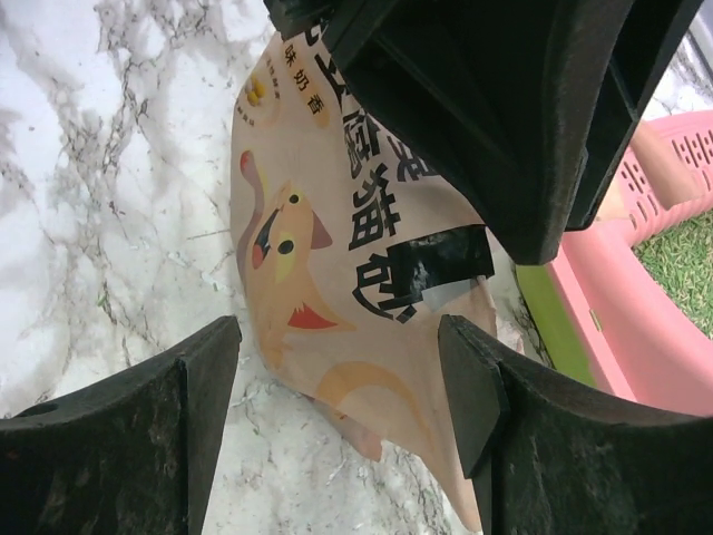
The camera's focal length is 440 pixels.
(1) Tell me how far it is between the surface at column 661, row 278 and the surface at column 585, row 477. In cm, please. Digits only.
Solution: 38.0
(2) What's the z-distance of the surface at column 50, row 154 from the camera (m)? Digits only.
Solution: 0.313
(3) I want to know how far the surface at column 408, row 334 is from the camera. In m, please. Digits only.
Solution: 0.154
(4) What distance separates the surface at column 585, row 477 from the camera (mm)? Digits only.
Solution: 61
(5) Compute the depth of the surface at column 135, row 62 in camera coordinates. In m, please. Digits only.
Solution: 0.351
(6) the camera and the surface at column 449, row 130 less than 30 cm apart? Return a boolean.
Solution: True
